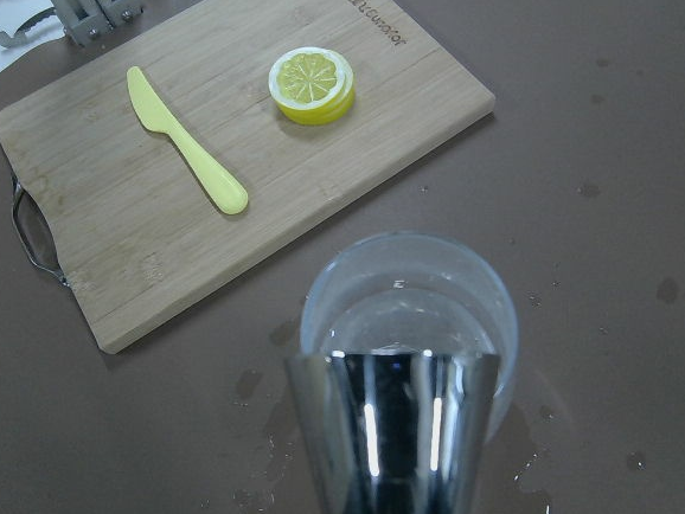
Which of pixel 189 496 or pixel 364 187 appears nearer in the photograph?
pixel 189 496

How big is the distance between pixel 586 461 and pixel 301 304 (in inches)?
7.80

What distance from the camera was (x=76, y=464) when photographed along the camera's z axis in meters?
0.35

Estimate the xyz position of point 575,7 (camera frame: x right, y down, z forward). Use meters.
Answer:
(0.194, -0.208, 0.457)

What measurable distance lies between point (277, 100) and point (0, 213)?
0.23 metres

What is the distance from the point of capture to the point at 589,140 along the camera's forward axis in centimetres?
40.5

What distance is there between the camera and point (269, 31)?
0.46 m

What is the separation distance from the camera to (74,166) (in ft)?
1.38

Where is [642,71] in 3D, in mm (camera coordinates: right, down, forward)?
(233, -144, 425)

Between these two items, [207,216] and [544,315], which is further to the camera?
[207,216]

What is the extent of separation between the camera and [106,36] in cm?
48.9

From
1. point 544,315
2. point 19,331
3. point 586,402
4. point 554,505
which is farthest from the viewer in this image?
point 19,331

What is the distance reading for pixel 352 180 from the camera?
0.39 meters

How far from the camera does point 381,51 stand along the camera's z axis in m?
0.44

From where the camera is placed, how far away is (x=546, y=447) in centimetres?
32.5

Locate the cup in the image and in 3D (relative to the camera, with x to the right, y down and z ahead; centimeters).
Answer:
[392,430], at (1.0, 3.4, 10.7)

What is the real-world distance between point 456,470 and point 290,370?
0.04 meters

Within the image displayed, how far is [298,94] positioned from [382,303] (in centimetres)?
25.9
